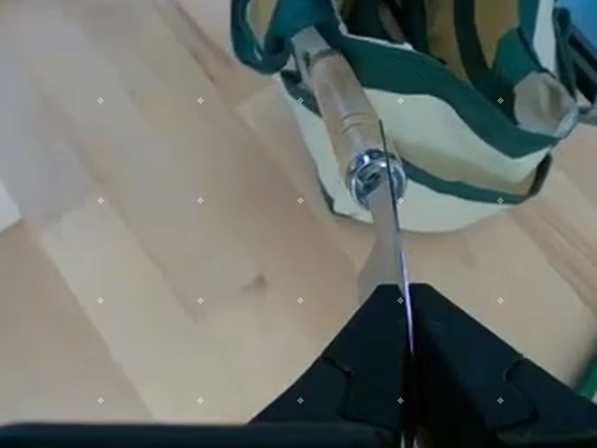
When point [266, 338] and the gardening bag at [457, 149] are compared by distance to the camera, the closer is the gardening bag at [457, 149].
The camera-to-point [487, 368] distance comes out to 7.0 cm.
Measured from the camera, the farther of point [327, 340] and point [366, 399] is point [327, 340].
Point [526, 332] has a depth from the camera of 33.2 cm.
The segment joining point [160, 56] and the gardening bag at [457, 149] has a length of 22.5 cm.
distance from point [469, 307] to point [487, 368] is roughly 27.9 cm
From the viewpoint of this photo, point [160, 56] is 38.3 cm away.
